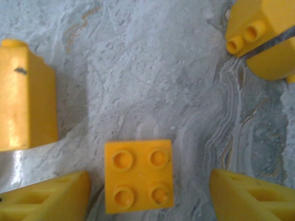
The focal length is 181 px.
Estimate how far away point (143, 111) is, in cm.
10.4
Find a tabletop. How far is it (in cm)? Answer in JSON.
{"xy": [152, 69], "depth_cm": 10.7}
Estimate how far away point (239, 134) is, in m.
0.113
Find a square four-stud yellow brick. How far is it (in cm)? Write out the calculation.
Pixel: (138, 177)
Opposite edges: (137, 140), (139, 210)
Apparent span = √((139 − 137)² + (210 − 140)²) = 70 px
Actual span ≈ 3.1 cm
Distance from the camera = focal length × actual span ÷ apparent span = 181 × 3.1 ÷ 70 = 8.0 cm
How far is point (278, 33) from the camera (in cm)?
8.7
